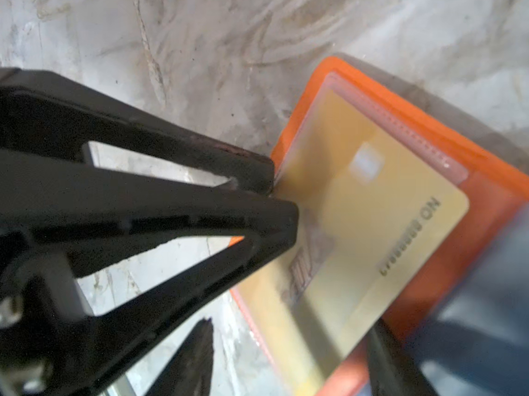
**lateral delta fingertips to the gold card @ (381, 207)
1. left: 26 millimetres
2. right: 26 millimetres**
2

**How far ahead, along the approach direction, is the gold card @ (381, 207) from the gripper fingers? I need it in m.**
0.009 metres

